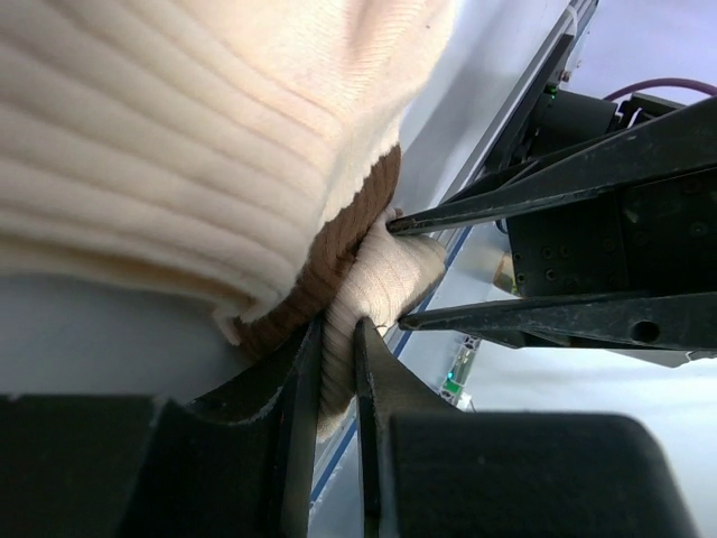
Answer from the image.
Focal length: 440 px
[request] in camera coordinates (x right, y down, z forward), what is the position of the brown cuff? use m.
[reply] (-0.007, -0.008, 0.136)
